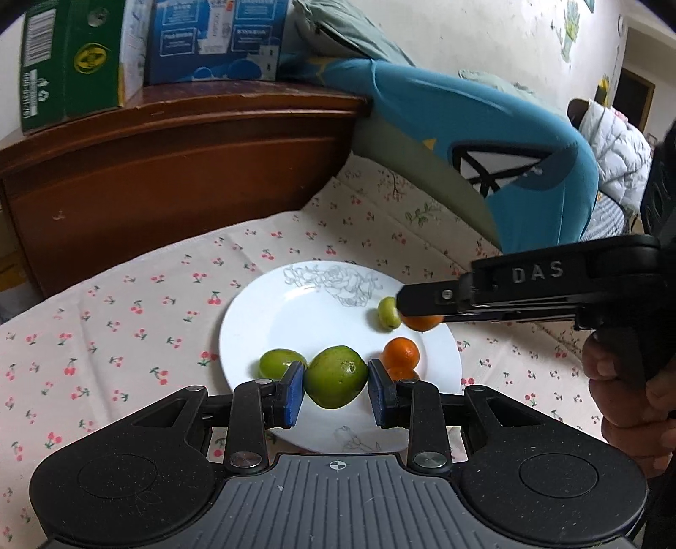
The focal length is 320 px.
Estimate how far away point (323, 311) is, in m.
0.291
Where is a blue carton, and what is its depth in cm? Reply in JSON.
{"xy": [200, 39], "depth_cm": 36.2}
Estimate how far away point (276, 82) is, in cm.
40.3
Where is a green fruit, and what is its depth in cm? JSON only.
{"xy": [334, 378], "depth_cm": 13.8}
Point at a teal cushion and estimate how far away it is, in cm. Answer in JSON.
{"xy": [334, 27], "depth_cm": 35.2}
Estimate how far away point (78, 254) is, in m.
0.271
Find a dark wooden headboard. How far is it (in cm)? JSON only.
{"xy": [109, 187], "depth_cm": 25.4}
